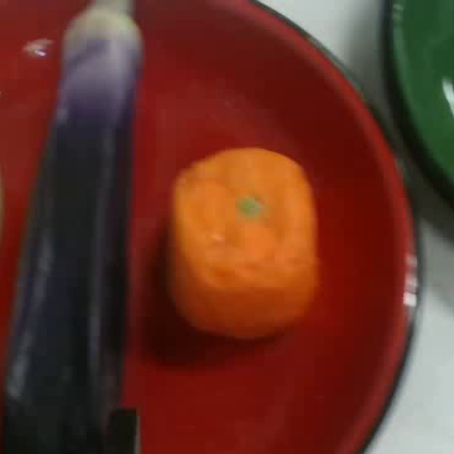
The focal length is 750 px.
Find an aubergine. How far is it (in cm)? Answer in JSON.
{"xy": [71, 274], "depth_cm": 25.2}
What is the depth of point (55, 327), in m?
0.247
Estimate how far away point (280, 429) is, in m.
0.269
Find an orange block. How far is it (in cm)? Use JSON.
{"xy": [244, 243], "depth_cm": 23.6}
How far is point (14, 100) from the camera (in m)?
0.318
